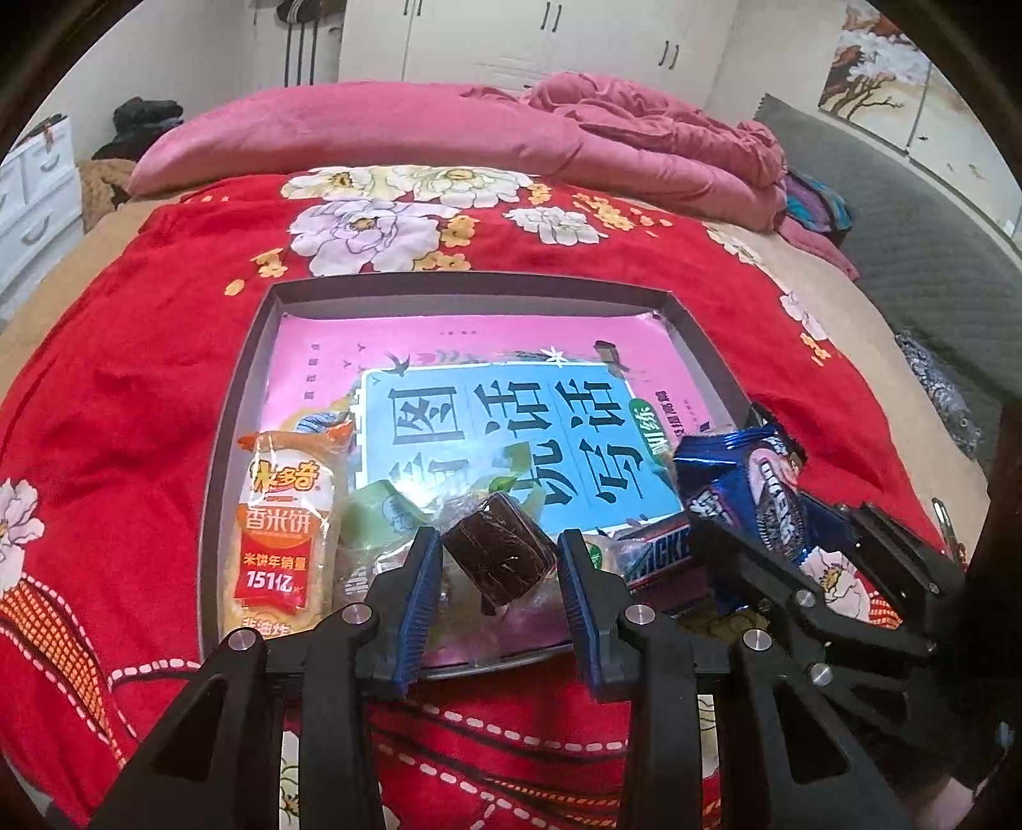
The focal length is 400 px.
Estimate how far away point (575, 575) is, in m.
0.095
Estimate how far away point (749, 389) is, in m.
0.269
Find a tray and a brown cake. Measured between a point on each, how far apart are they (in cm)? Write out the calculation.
Tray: at (255, 357), depth: about 18.9 cm
Brown cake: at (499, 548), depth: about 10.6 cm
Gap in the image plane: about 15.9 cm
Depth gap = 18.9 - 10.6 = 8.3 cm
Distance = sqrt(gap in the image plane^2 + depth gap^2) = sqrt(15.9^2 + 8.3^2) = 17.9 cm
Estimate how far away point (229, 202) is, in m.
0.319
